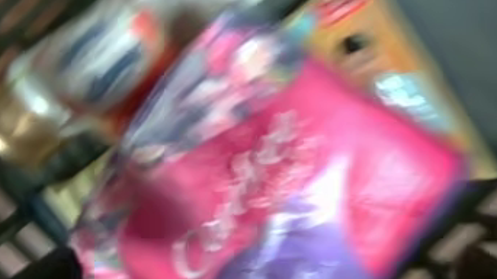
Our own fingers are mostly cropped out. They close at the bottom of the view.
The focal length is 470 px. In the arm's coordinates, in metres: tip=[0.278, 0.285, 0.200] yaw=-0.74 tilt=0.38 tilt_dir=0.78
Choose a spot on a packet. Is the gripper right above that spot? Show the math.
Packet: pixel (268, 199)
Spot straight below the gripper: (251, 178)
Gap right in the image ≈ 0.006 m
Gap up in the image ≈ -0.008 m
Image right, in the arm's axes = (cos(yaw), sin(yaw)) = (cos(-0.74), sin(-0.74)) = (0.738, -0.674)
Image up, in the arm's axes = (-sin(yaw), cos(yaw)) = (0.674, 0.738)
Move = gap right * image right + gap up * image up = 0.006 * (0.738, -0.674) + (-0.008) * (0.674, 0.738) = (-0.001, -0.010) m
Target = tip + move = (0.278, 0.285) + (-0.001, -0.010) = (0.277, 0.275) m
Distance to move = sqrt((-0.001)^2 + (-0.010)^2) = 0.010 m
Lined up (within 0.02 m)? 0.010 < 0.02, so yes
